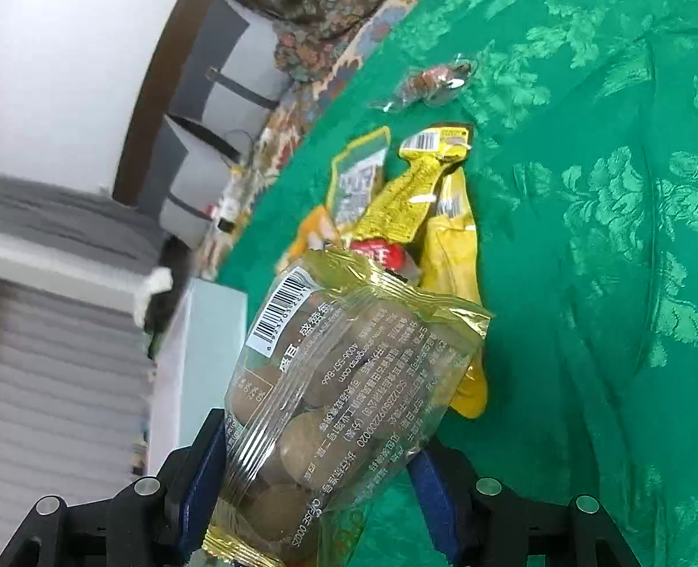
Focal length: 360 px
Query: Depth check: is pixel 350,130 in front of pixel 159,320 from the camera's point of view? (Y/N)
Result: Y
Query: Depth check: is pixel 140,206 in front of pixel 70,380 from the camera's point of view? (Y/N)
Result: Y
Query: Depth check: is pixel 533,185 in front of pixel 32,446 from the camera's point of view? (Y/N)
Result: Y
